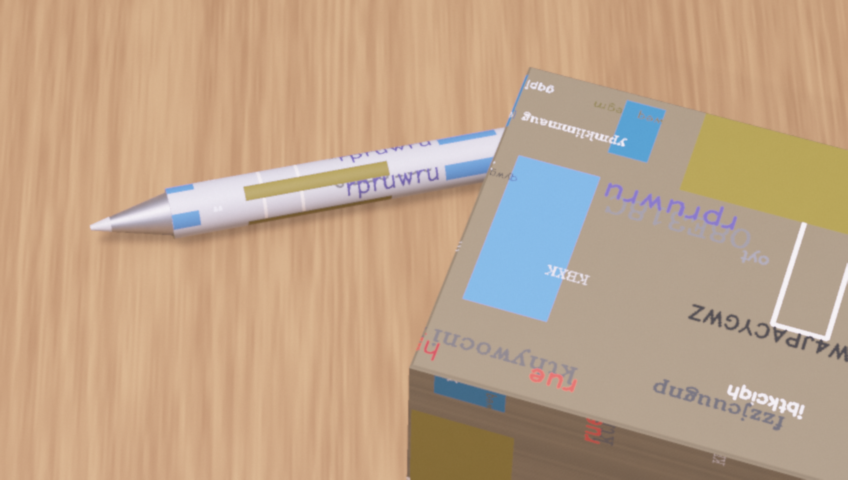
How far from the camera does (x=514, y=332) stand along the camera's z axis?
0.735m

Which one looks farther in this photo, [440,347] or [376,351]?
[376,351]

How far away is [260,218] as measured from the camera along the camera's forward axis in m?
0.819

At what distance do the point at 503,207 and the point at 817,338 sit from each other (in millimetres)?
84

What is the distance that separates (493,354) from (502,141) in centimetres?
6.5

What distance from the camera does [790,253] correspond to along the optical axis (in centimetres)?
75.0

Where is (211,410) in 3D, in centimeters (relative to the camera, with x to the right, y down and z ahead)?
(-5.5, 4.4, 79.1)

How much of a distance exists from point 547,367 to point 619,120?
0.256 feet

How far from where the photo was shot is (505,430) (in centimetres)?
73.7

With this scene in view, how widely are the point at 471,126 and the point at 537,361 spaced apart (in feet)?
0.437

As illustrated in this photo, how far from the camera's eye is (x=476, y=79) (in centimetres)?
85.8

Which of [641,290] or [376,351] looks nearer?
[641,290]

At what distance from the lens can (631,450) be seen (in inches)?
28.59

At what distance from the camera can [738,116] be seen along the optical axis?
2.793 ft

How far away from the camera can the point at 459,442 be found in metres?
0.748

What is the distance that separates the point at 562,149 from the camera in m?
0.768

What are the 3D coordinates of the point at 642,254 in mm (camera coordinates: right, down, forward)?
(54, 4, 749)

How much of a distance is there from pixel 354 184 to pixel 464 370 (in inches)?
4.21

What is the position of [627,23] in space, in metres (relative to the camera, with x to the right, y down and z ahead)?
(0.058, -0.062, 0.871)
